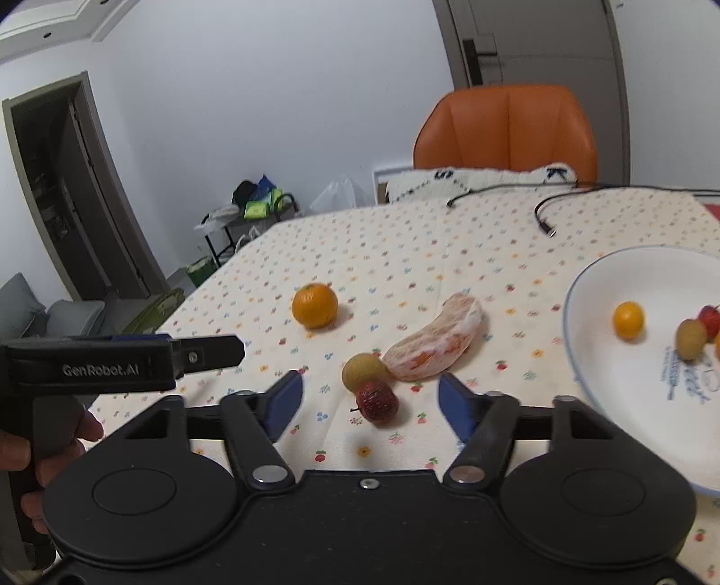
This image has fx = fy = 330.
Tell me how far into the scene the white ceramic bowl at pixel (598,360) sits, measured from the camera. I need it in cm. 16.3 cm
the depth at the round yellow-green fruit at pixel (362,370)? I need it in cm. 20.4 cm
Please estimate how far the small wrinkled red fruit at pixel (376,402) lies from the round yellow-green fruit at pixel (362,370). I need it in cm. 2.9 cm
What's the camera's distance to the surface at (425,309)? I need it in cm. 27.1 cm
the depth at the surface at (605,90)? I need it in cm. 107.5 cm
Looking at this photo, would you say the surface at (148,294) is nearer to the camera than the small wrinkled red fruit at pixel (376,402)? No
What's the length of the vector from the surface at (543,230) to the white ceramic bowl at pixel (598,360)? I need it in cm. 20.9 cm
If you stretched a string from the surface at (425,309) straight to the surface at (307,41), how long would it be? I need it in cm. 174.0 cm
